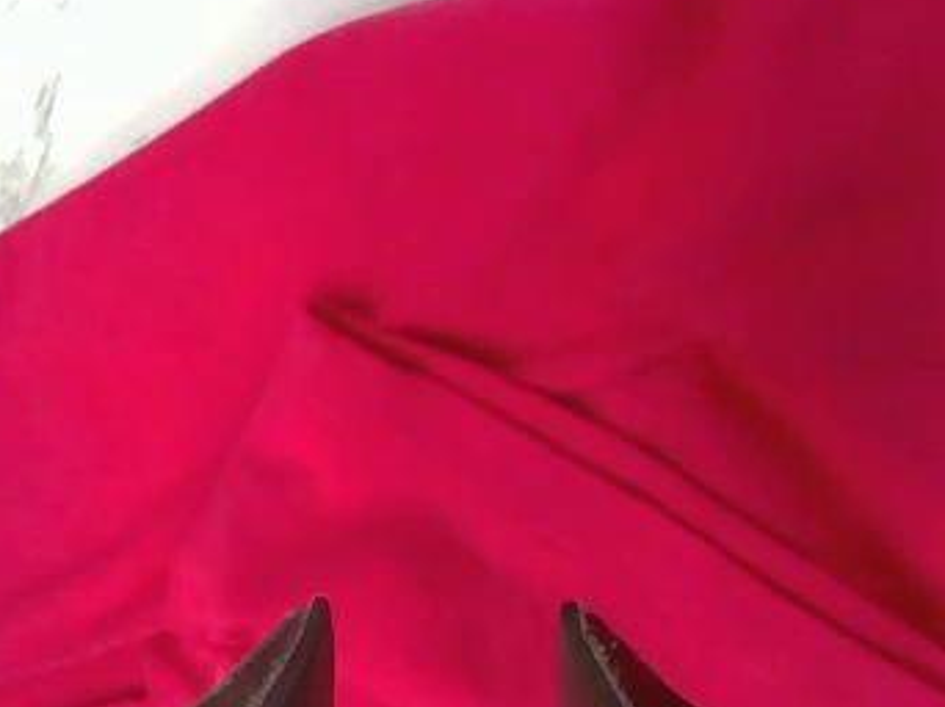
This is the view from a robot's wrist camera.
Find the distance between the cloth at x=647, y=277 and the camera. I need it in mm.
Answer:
Maybe 194 mm.
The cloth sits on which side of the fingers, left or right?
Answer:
I'd say right.
